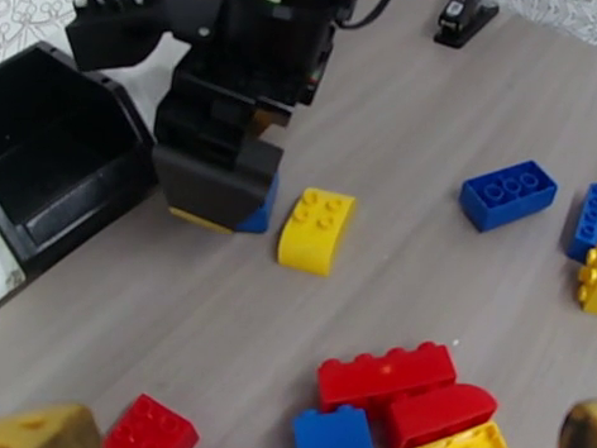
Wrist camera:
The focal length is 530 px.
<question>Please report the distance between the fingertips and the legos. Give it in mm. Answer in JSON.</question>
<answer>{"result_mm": 146}</answer>
